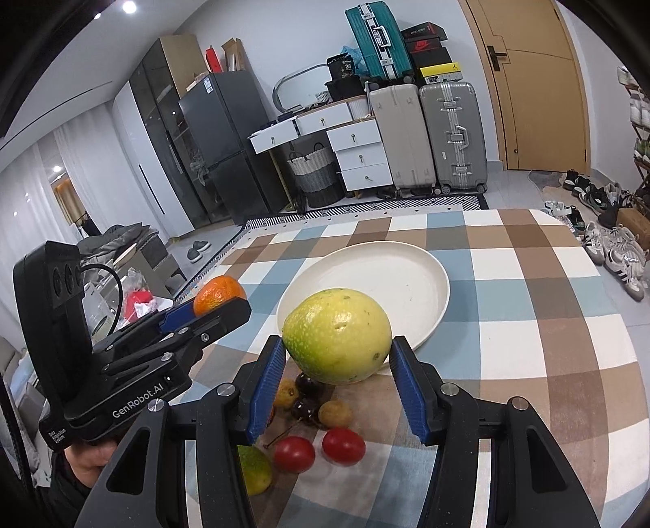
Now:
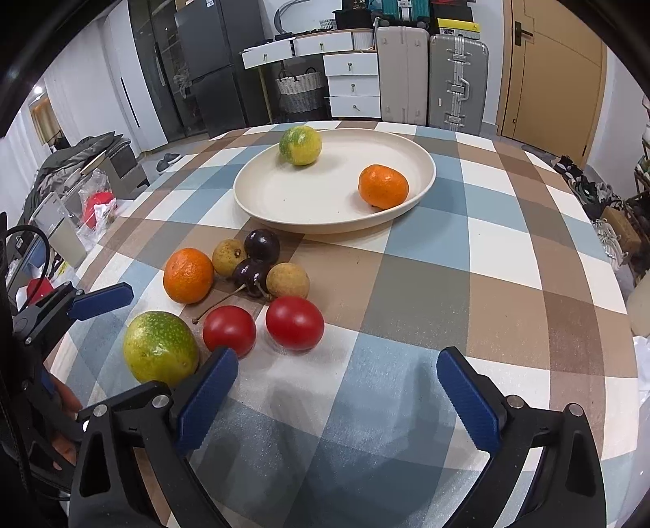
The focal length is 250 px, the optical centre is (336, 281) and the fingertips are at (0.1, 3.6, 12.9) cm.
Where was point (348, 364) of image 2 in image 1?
[385, 469]
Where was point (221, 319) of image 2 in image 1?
[288, 447]
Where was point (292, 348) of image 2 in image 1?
[342, 462]
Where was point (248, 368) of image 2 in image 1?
[311, 476]
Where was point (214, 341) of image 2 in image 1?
[285, 463]
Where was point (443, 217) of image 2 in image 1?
[458, 329]
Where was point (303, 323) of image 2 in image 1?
[349, 447]
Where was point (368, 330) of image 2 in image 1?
[399, 443]
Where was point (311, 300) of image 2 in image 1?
[354, 428]
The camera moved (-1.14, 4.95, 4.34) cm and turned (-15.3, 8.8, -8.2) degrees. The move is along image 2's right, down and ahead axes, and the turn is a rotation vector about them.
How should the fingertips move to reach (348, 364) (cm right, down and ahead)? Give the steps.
In image 1: (385, 469)
Lens distortion: too large to triangulate
Depth ≈ 12.4 cm
Right of the camera ≈ 0.6 cm
Down from the camera ≈ 4.3 cm
Offset = (right, down, depth) − fingertips = (0.6, 4.3, 12.4) − (0.1, 3.6, 12.9) = (0.5, 0.7, -0.5) cm
Between the fingers? yes
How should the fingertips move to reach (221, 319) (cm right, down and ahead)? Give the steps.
In image 1: (288, 447)
Lens distortion: too large to triangulate
Depth ≈ 12.0 cm
Right of the camera ≈ -6.1 cm
Down from the camera ≈ 2.0 cm
Offset = (right, down, depth) − fingertips = (-6.1, 2.0, 12.0) − (0.1, 3.6, 12.9) = (-6.2, -1.6, -0.9) cm
Between the fingers? no
